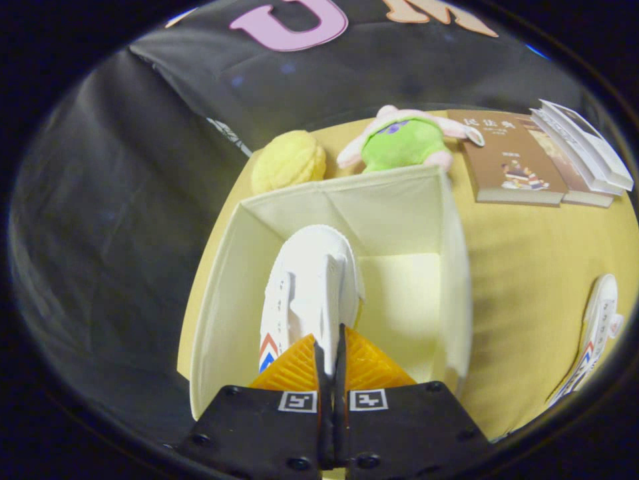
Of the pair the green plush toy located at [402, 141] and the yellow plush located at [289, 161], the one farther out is the yellow plush.
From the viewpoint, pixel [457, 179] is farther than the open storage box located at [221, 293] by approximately 8.7 cm.
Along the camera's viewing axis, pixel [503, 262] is 21.2 cm out.
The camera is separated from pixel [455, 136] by 27.2 cm.
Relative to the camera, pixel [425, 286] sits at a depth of 24.8 cm.
